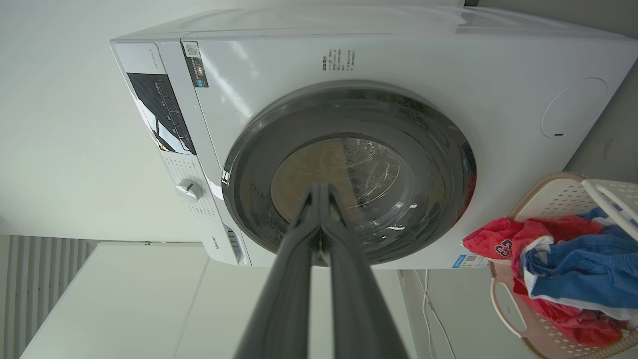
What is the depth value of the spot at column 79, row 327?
Looks like 123.1cm.
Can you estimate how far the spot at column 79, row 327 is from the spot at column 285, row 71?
About 175.4cm, straight-line.
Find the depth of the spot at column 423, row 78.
Its depth is about 37.2cm.
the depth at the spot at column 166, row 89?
The spot at column 166, row 89 sits about 39.3cm away.
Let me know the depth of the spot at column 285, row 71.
Roughly 36.7cm from the viewpoint.
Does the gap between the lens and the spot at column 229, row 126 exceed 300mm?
yes
